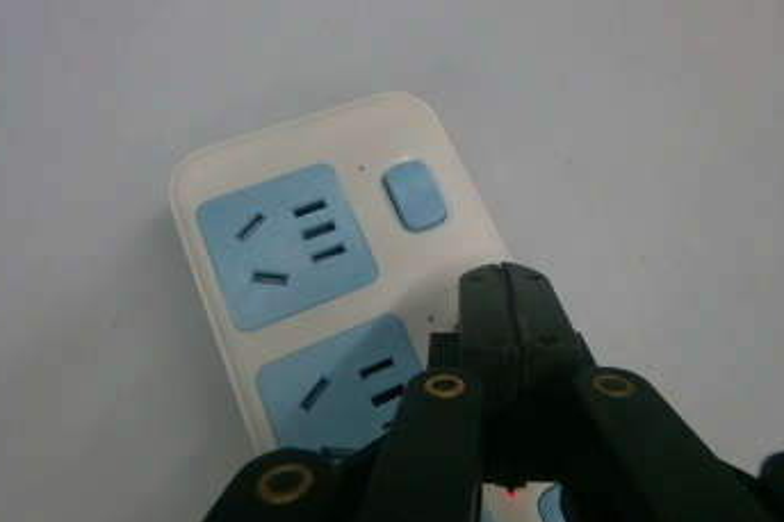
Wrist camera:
If the socket's image x-coordinate (increasing rightward) were mistakenly reported using the blue switch button near column 413, row 194's, would the value be too small or too large?
a. too large b. too small
a.
Suppose the frame gets spun around a half turn. Would the blue switch button near column 413, row 194 then be to the right or left of the socket?
a. left b. right
a.
If the blue switch button near column 413, row 194 were set centered on the socket, would some of the socket still show around it when seen from above?
a. yes b. no
a.
